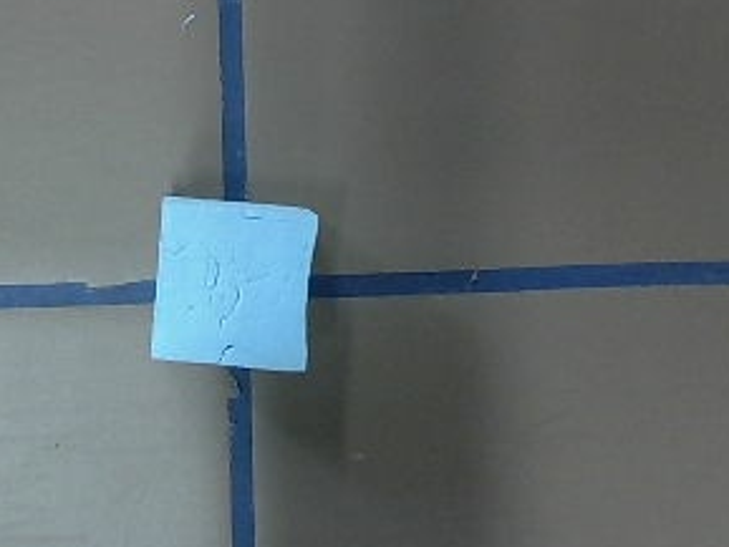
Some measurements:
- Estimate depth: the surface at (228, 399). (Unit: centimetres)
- Roughly 50.6 centimetres from the viewpoint.
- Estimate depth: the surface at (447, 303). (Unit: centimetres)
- Roughly 51.3 centimetres from the viewpoint.
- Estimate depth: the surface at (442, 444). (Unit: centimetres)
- Roughly 52.1 centimetres from the viewpoint.
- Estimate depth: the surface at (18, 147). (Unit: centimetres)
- Roughly 48.2 centimetres from the viewpoint.
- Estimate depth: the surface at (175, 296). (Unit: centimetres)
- Roughly 44.6 centimetres from the viewpoint.
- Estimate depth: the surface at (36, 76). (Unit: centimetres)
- Roughly 47.9 centimetres from the viewpoint.
